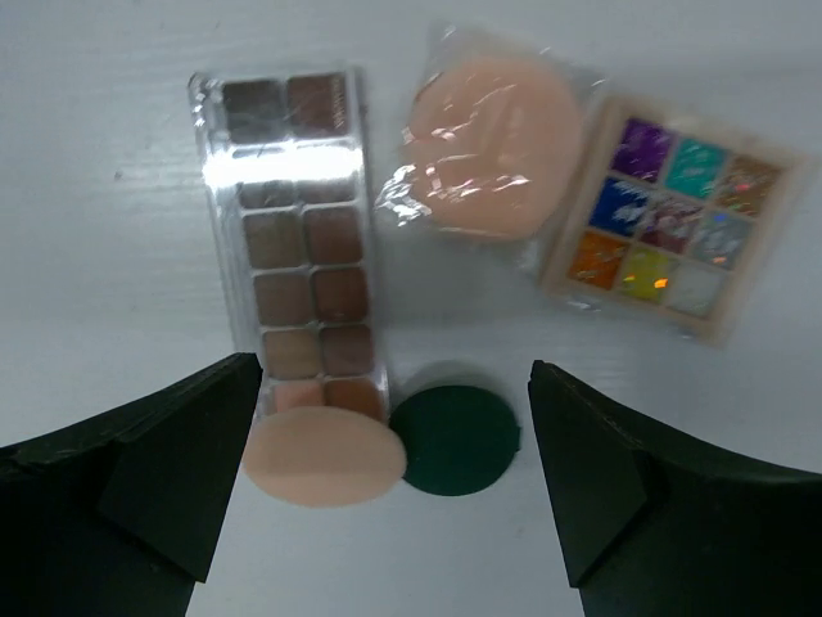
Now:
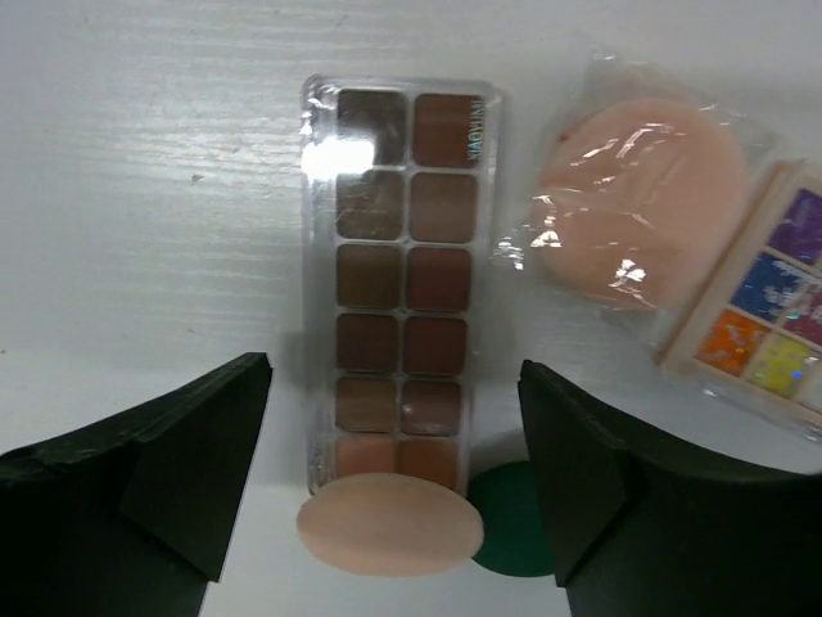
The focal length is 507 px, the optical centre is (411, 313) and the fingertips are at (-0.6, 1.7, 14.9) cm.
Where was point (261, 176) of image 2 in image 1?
[172, 166]
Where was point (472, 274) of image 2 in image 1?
[360, 227]
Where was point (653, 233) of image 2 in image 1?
[507, 174]
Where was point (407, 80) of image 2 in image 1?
[278, 67]
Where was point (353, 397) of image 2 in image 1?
[279, 349]
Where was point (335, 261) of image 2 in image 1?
[243, 230]
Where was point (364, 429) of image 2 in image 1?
[293, 377]
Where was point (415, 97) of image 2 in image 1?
[286, 81]
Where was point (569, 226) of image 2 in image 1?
[434, 176]
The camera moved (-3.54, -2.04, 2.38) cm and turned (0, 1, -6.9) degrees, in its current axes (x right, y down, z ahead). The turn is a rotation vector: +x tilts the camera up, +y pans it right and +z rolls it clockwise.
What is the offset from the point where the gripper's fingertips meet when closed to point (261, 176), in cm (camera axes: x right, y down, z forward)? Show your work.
In image 1: (172, 166)
Lens distortion: small
Without the rotation = (172, 166) rotated by (0, -1, 6.9) degrees = (181, 136)
Parallax in x = 181 - 261 = -80 px
Pixels from centre = 181 - 411 = -230 px
Depth = (focal length * move right - pixels from centre * move ahead) / parallax = (507 * (-3.54) - (-230) * 2.38) / (-80) = (-1794.78 - (-547.4)) / (-80) = -1247.38 / (-80) = 15.6 cm
Right of the camera = (x - centre x) * depth / focal length = (261 - 411) * 15.6 / 507 = -4.6 cm
Down from the camera = (y - centre y) * depth / focal length = (176 - 313) * 15.6 / 507 = -4.2 cm
From the fingertips = (right, down, depth) - fingertips = (-4.6, -4.2, 15.6) - (-0.6, 1.7, 14.9) = (-4.0, -5.9, 0.7) cm
Between the fingers? no
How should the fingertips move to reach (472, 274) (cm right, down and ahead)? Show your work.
In image 1: (360, 227)
Lens distortion: small
Without the rotation = (360, 227) rotated by (0, -1, 6.9) degrees = (362, 221)
Parallax in x = 362 - 472 = -110 px
Pixels from centre = 362 - 411 = -49 px
Depth = (focal length * move right - pixels from centre * move ahead) / parallax = (507 * (-3.54) - (-49) * 2.38) / (-110) = (-1794.78 - (-116.62)) / (-110) = -1678.16 / (-110) = 15.3 cm
Right of the camera = (x - centre x) * depth / focal length = (472 - 411) * 15.3 / 507 = 1.8 cm
Down from the camera = (y - centre y) * depth / focal length = (274 - 313) * 15.3 / 507 = -1.2 cm
From the fingertips = (right, down, depth) - fingertips = (1.8, -1.2, 15.3) - (-0.6, 1.7, 14.9) = (2.4, -2.9, 0.4) cm
Between the fingers? no
